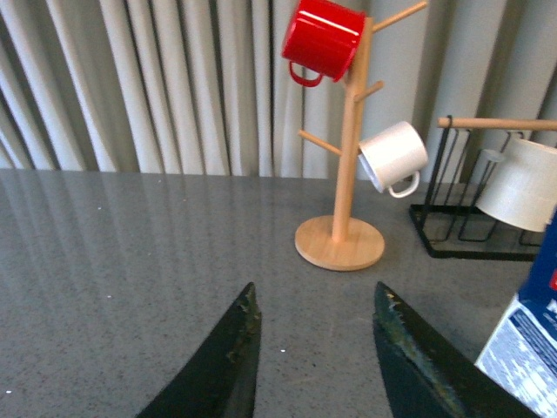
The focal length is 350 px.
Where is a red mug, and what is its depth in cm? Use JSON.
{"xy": [323, 39], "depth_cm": 33.2}
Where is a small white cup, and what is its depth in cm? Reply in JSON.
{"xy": [393, 157], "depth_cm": 41.2}
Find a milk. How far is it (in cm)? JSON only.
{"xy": [522, 344], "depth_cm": 24.7}
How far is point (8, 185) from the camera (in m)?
0.68
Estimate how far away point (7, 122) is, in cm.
69.4
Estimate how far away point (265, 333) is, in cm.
36.4
